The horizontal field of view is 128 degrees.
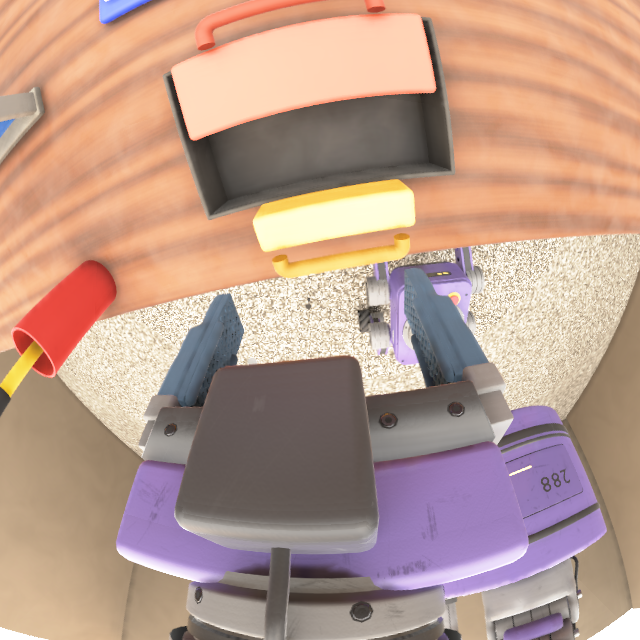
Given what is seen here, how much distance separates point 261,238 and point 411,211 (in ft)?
0.307

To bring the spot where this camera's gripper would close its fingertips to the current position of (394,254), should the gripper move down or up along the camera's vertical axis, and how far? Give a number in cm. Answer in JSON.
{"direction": "up", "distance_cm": 2.9}

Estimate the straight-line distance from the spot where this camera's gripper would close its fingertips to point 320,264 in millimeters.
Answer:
27

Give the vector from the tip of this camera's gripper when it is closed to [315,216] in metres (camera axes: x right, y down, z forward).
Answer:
(-0.002, -0.051, 0.004)

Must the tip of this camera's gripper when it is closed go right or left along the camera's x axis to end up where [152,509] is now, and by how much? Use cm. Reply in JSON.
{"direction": "left", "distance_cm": 4.0}

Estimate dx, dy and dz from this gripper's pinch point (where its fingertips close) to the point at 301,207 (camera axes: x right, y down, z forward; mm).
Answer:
(-10, -56, 2)

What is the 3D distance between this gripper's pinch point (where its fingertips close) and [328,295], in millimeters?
1065

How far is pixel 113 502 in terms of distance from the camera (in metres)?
1.810

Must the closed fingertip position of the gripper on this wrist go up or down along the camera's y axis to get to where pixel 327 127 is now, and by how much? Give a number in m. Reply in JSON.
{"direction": "up", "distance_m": 0.155}

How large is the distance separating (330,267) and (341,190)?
52 mm

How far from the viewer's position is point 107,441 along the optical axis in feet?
6.623

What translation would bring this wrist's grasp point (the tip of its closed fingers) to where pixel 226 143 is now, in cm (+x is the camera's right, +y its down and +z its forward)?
(-8.3, -14.8, 5.6)

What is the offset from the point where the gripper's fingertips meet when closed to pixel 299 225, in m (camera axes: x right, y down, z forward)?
(-0.012, -0.046, 0.008)

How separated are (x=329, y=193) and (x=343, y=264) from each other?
0.048m

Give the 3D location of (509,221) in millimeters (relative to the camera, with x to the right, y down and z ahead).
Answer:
(209, -109, 256)

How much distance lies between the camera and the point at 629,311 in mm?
1189

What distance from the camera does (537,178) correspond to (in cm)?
22.2

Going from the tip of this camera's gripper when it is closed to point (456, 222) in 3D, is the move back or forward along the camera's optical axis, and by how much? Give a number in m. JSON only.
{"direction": "forward", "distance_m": 0.104}

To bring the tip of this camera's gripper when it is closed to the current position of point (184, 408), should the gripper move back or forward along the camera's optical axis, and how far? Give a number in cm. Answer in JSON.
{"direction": "back", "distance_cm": 8.0}

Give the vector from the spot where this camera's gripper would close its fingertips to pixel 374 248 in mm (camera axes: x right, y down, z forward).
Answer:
(34, -33, 11)
